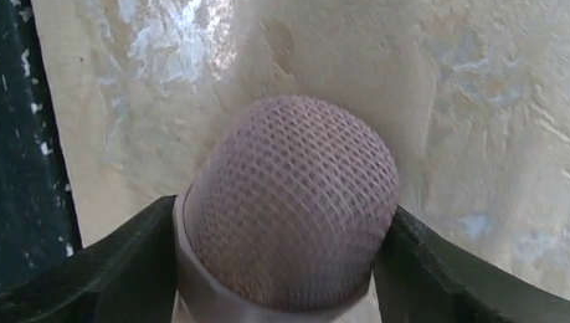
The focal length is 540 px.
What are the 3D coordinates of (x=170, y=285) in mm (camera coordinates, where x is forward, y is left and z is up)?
(124, 26, -28)

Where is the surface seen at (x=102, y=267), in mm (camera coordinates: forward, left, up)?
(89, 30, -17)

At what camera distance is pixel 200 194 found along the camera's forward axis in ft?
0.394

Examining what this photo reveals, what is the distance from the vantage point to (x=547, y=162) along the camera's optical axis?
13.5 cm

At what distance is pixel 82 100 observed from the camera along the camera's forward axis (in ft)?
0.502

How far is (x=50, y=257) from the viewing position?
187mm

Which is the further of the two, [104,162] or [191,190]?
[104,162]

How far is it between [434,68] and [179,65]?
0.212 feet

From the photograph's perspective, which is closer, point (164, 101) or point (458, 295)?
point (458, 295)

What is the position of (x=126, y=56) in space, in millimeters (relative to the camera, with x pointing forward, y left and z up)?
(143, 43, 28)

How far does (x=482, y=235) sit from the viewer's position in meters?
0.150

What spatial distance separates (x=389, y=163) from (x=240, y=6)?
5.1 cm

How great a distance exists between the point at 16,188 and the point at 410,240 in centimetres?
12.8

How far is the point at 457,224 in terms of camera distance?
0.150 meters

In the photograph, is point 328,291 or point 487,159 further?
point 487,159

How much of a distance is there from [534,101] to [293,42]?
2.32 inches

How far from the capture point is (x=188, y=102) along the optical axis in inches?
5.76

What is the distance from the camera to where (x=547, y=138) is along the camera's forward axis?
131 millimetres

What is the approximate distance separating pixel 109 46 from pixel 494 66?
3.82 inches

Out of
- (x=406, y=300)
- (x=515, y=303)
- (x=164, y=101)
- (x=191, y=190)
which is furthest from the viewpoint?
(x=164, y=101)

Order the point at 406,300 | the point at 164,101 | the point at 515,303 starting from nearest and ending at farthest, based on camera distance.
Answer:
the point at 515,303, the point at 406,300, the point at 164,101

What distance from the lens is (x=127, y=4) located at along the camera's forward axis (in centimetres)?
13.4

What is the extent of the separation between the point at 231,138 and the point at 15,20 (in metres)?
0.071
